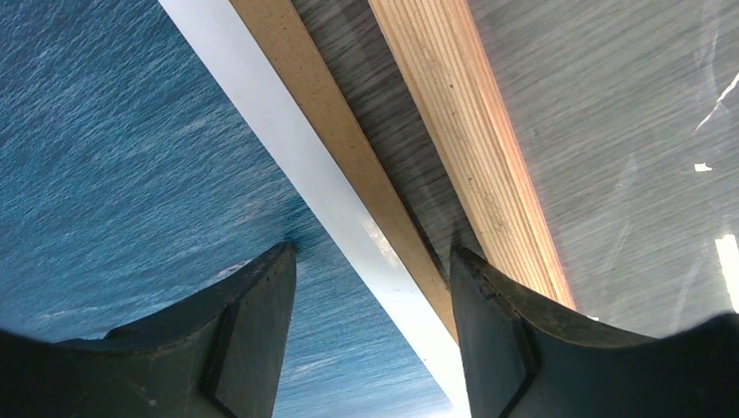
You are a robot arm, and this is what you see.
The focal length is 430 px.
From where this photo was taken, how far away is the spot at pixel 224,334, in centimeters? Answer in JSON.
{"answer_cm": 8.2}
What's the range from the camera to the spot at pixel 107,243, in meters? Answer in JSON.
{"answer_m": 0.161}
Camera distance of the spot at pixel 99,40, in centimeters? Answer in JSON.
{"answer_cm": 12.1}
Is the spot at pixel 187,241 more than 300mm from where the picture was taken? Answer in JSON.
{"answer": false}
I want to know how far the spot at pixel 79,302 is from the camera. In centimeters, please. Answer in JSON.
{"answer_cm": 18.0}
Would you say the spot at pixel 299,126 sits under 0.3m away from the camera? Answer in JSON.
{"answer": true}
